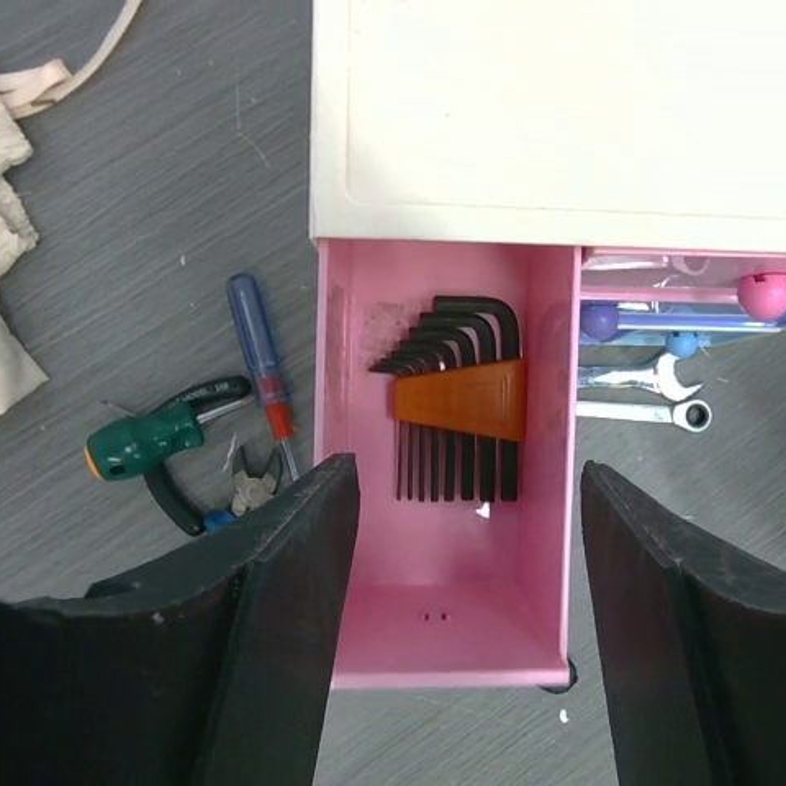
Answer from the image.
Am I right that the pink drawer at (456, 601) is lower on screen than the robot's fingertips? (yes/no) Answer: yes
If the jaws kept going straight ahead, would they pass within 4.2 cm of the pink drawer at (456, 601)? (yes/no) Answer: no
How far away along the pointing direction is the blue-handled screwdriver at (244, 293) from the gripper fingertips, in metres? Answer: 0.210
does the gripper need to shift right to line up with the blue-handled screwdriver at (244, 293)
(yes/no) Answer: no
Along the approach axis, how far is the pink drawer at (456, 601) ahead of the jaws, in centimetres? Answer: 0.8
